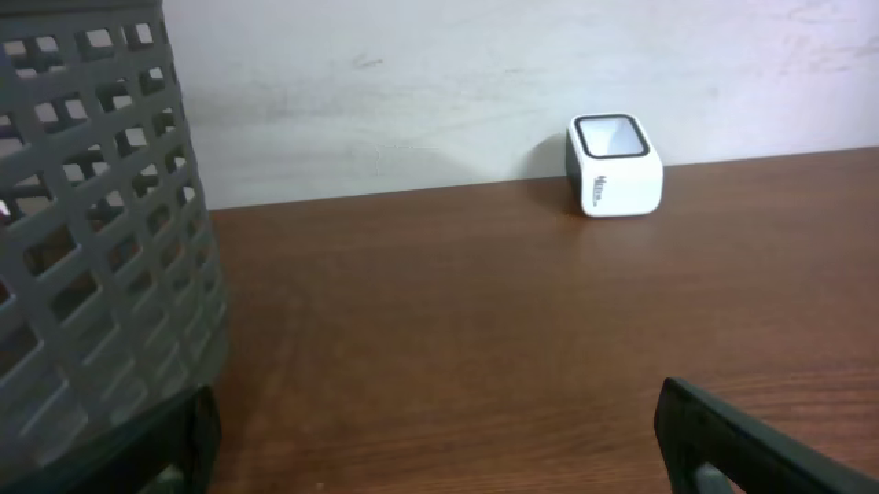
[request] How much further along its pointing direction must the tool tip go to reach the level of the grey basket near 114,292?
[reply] about 4.5 inches
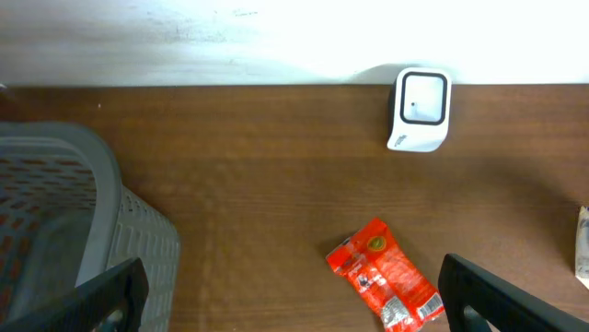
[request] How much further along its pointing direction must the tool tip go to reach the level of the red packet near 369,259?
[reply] about 10.9 inches
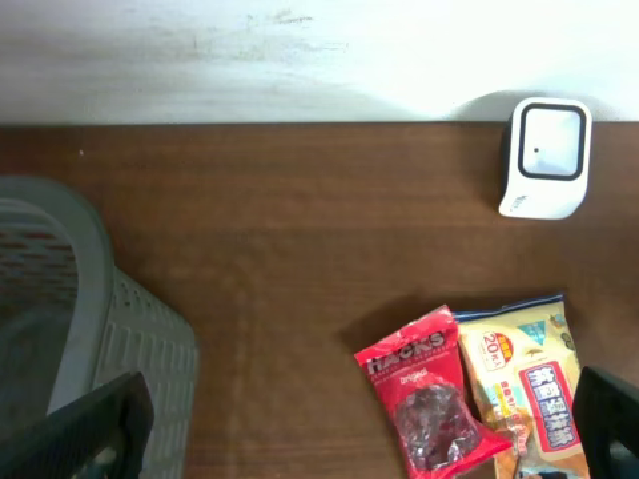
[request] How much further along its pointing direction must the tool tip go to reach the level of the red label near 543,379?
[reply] about 10.6 inches
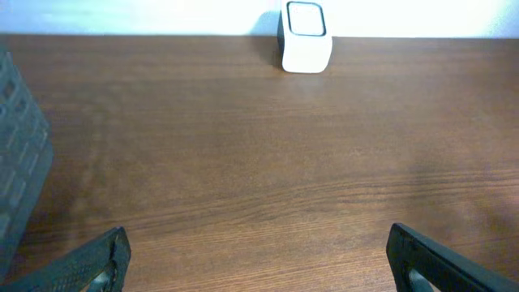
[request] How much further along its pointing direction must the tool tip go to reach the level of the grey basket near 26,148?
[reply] about 6.9 inches
